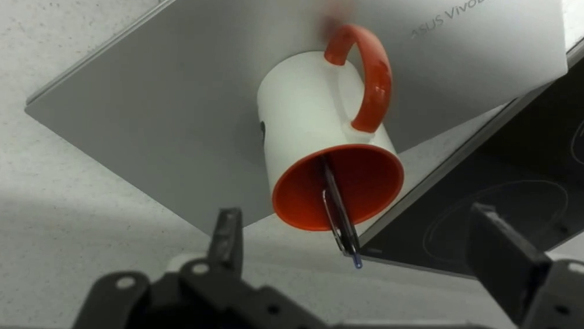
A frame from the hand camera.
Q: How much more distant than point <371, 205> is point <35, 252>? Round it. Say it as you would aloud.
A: Thirteen centimetres.
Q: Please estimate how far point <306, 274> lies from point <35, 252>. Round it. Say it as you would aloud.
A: Thirty-three centimetres.
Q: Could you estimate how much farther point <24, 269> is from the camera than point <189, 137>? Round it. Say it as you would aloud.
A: Six centimetres.
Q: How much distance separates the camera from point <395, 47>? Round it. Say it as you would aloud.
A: Thirty-two centimetres.
